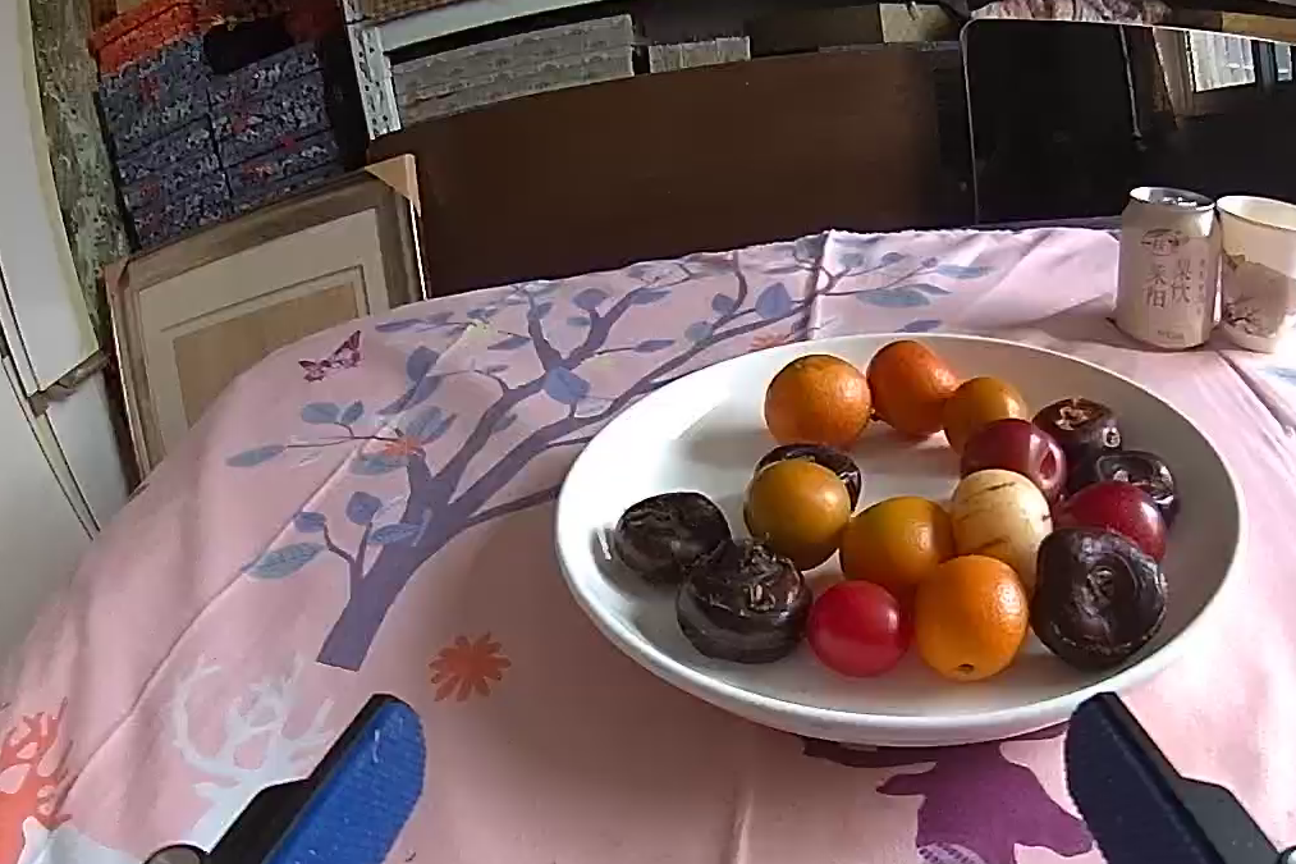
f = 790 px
**Question:** To slide the paper cup until it touches the small red tomato at (857,629), which way, right or left, must the paper cup be pushed as seen in the image?
**Answer:** left

**Question:** If the photo were rotated 90 degrees clockwise, which would be further left: the small red tomato at (857,629) or the paper cup?
**Answer:** the small red tomato

**Question:** Which sideways nudge to the paper cup is the risky one with the small red tomato at (857,629) nearby, left or right from the camera's view?
**Answer:** left

**Question:** With only the camera's flash lighting them and equally reflective surfaces, which should I tell someone will look dimmer, the paper cup or the small red tomato at (857,629)?
**Answer:** the paper cup

